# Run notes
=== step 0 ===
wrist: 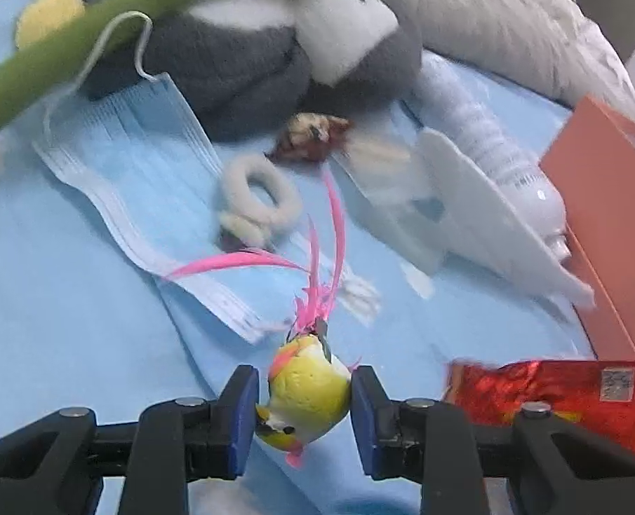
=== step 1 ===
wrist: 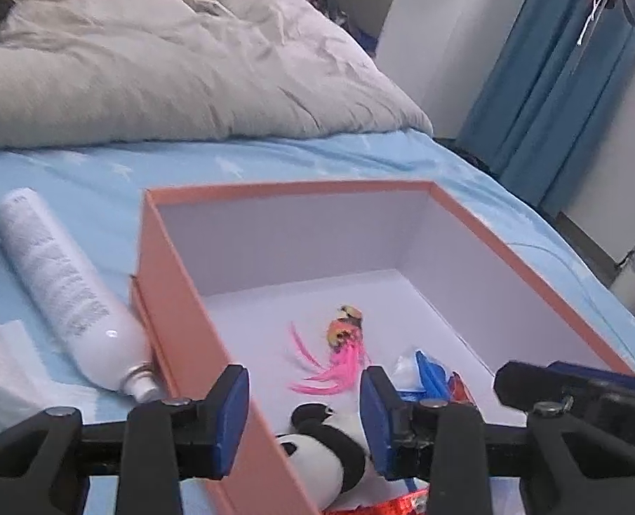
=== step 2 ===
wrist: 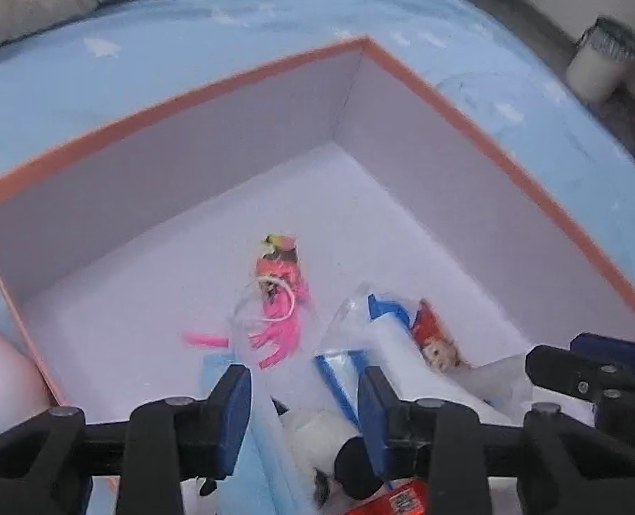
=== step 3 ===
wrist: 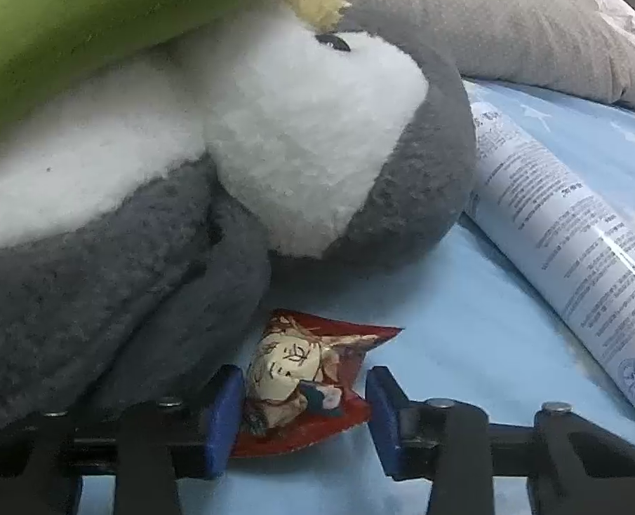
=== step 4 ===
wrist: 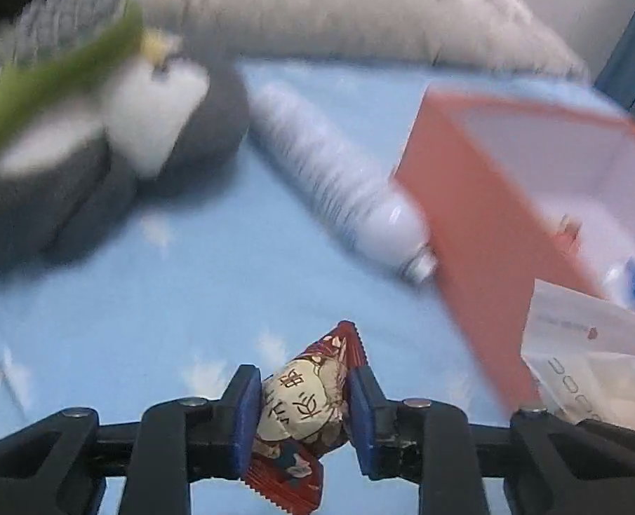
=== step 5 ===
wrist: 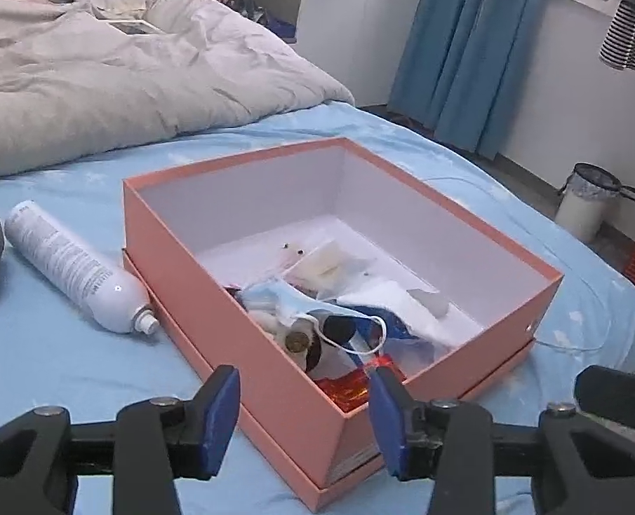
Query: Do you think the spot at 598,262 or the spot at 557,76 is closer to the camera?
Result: The spot at 598,262.
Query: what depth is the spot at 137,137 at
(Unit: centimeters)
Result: 76.0 centimeters.
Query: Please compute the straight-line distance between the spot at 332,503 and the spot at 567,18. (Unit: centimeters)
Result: 230.6 centimeters.
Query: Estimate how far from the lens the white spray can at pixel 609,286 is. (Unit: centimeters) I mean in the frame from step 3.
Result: 21.3 centimeters.
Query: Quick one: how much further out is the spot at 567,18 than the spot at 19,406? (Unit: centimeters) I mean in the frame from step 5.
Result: 157.9 centimeters.
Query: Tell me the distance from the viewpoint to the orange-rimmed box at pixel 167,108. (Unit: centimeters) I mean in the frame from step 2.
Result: 29.3 centimeters.
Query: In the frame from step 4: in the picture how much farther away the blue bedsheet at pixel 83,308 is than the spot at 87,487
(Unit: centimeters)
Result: 24.3 centimeters.
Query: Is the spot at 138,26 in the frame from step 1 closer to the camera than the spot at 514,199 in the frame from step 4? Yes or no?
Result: No.
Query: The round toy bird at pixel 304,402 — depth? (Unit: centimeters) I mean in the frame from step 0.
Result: 15.0 centimeters.
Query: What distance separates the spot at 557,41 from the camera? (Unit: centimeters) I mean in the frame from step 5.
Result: 205.8 centimeters.
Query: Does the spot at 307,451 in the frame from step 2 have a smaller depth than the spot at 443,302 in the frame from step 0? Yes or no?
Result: Yes.
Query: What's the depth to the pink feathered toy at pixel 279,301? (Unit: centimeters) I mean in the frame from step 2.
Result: 35.3 centimeters.
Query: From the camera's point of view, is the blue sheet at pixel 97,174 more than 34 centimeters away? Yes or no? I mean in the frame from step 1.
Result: Yes.
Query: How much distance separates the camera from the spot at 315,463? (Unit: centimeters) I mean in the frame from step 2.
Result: 26.6 centimeters.
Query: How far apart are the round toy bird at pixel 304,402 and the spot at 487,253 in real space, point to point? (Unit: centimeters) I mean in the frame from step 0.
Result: 22.8 centimeters.
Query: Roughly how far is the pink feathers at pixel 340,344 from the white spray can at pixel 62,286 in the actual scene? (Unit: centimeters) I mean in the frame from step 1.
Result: 23.8 centimeters.
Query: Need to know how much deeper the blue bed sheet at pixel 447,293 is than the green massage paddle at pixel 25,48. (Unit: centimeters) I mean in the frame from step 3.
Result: 13.1 centimeters.
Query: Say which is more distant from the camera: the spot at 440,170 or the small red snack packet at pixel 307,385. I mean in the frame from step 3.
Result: The spot at 440,170.
